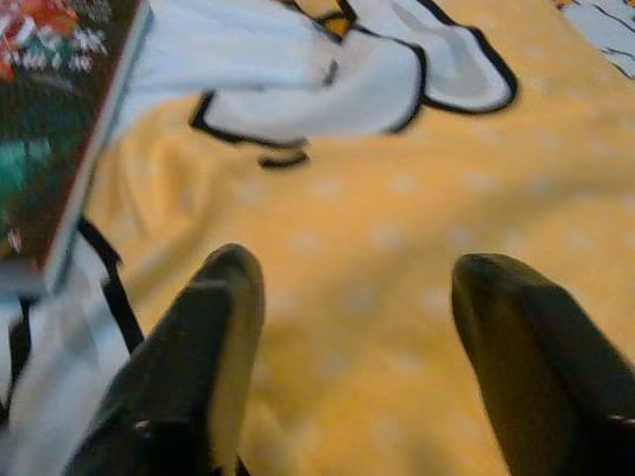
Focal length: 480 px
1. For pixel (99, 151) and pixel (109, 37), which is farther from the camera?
Pixel (109, 37)
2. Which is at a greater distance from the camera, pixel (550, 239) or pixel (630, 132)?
Pixel (630, 132)
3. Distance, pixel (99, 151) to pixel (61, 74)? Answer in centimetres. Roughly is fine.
Roughly 5 cm
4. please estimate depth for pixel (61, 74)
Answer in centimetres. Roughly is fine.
Roughly 22 cm
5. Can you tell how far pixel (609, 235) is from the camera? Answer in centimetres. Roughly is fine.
Roughly 20 cm
